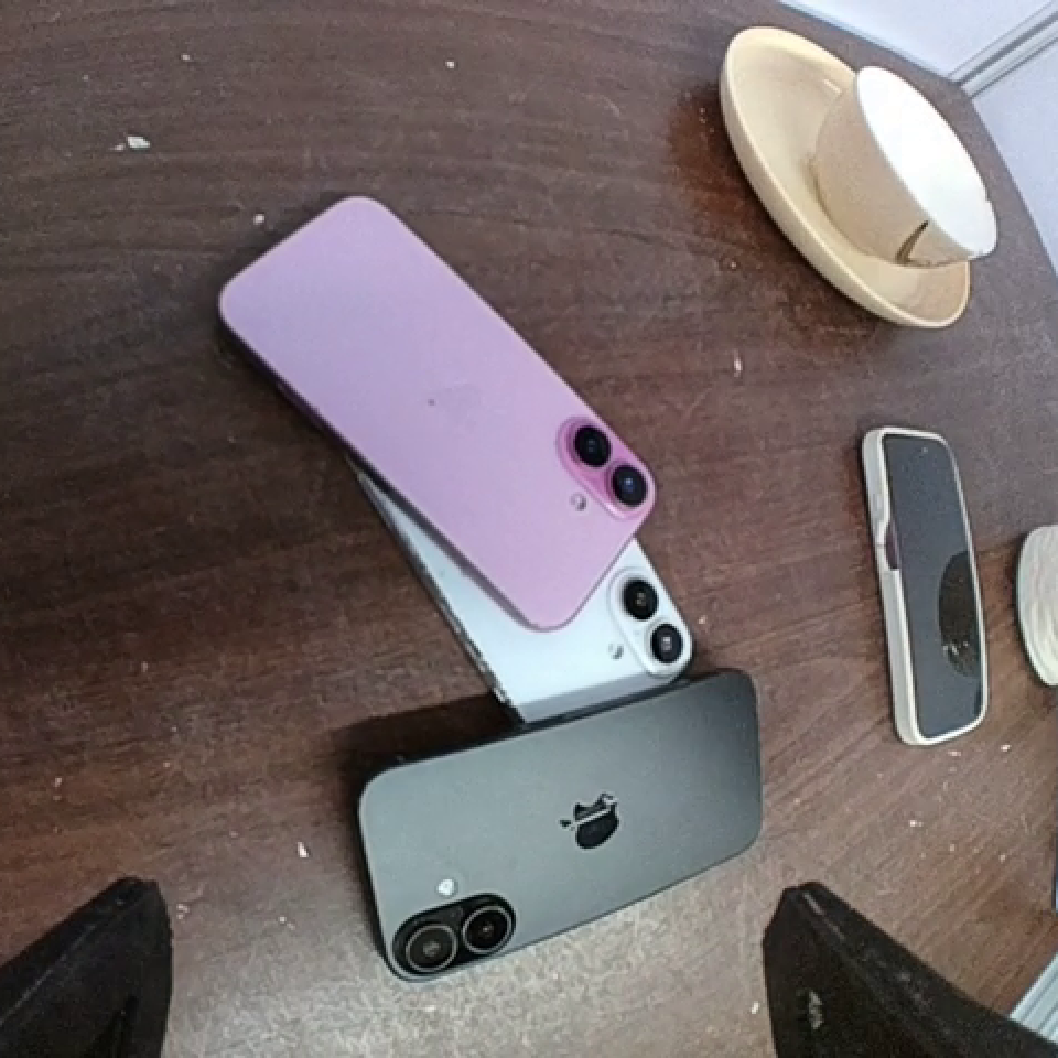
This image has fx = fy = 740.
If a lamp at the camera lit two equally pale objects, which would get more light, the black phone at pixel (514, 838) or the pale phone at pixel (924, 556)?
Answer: the black phone
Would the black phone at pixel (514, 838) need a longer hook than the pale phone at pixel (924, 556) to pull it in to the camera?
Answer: no
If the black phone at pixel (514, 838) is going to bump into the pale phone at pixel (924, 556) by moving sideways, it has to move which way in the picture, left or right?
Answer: right
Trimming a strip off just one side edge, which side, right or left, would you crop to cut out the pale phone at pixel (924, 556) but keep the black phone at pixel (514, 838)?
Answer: right
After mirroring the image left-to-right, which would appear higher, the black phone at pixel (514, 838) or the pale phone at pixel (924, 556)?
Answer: the pale phone
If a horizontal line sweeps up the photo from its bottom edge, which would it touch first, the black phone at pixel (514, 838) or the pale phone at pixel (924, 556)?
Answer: the black phone
